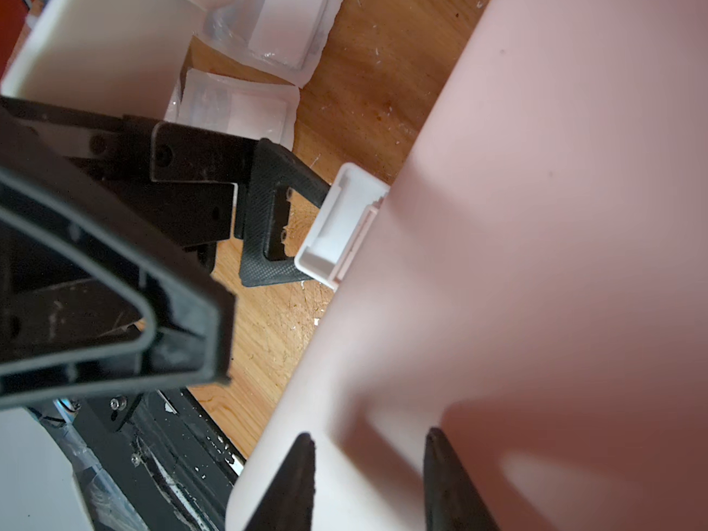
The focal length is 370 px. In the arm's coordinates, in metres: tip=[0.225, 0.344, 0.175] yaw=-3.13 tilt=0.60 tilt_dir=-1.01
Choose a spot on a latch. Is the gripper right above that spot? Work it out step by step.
Latch: at (340, 224)
Going straight down, the gripper lands at: (380, 443)
Offset right in the picture ~ -0.018 m
Offset up in the picture ~ 0.057 m
Picture right, in the arm's axes = (cos(yaw), sin(yaw)) = (cos(-3.13), sin(-3.13)) = (-1.000, -0.012)
Picture up, in the arm's axes = (-sin(yaw), cos(yaw)) = (0.012, -1.000)
Move = offset right * picture right + offset up * picture up = -0.018 * (-1.000, -0.012) + 0.057 * (0.012, -1.000) = (0.019, -0.057) m
Target = tip + move = (0.225, 0.344) + (0.019, -0.057) = (0.244, 0.287) m
Distance to move = sqrt(0.019**2 + (-0.057)**2) = 0.060 m
Lined up (within 0.02 m)? 0.060 >= 0.02, so no
